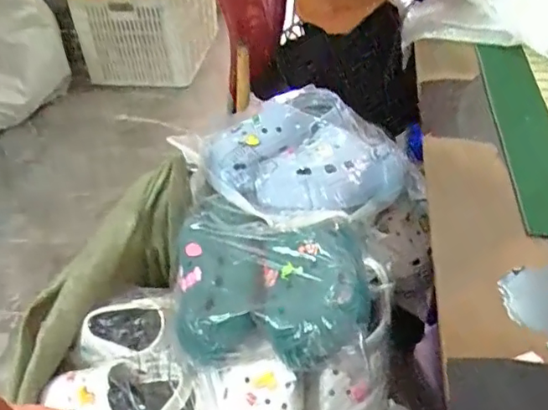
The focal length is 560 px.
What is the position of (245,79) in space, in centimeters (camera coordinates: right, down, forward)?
(-6.3, -28.5, 126.4)

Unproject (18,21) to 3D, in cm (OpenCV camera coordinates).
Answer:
(-72.3, -52.1, 158.6)

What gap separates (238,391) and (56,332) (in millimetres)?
292

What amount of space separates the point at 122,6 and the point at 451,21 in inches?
45.94

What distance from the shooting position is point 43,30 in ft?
5.48

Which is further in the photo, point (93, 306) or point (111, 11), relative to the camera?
point (111, 11)

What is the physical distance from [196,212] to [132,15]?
1304mm

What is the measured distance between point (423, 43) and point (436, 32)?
11.2 centimetres

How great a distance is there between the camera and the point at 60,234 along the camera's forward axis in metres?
1.65

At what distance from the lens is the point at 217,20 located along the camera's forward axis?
2.72m

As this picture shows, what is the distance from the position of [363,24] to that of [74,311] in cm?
84.0

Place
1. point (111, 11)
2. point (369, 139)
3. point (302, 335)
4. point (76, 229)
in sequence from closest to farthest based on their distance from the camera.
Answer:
point (302, 335), point (369, 139), point (76, 229), point (111, 11)

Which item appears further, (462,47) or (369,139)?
(462,47)

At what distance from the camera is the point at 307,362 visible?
60.2cm

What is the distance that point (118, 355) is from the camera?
75.2 centimetres

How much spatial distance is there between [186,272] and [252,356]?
0.13 metres

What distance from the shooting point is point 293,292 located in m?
0.63

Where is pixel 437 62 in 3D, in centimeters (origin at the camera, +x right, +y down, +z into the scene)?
(28.1, -24.5, 96.0)

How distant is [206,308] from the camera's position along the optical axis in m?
0.66

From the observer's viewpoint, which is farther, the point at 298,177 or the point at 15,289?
the point at 15,289

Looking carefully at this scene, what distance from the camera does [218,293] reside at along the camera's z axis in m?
0.68

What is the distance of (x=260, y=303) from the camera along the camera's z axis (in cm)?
64.4

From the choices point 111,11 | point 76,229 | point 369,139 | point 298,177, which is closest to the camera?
point 298,177
